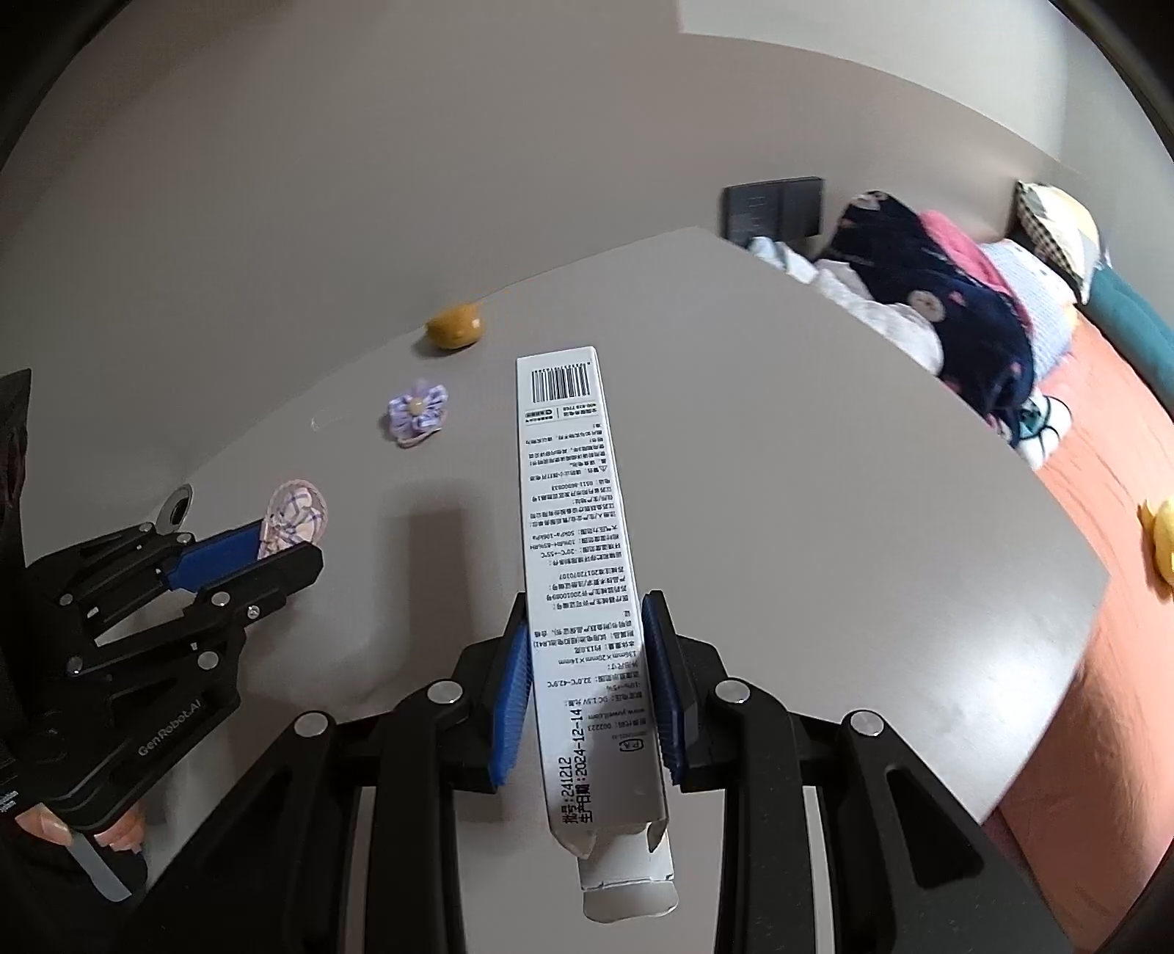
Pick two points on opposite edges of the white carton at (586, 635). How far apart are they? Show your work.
Real size ≈ 2.5 cm
Edge pixels: (530, 642), (640, 629)
Apparent size = √((640 − 530)² + (642 − 629)²) = 111 px
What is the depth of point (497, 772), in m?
0.067
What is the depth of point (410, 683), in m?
0.184
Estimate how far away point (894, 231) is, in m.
0.362
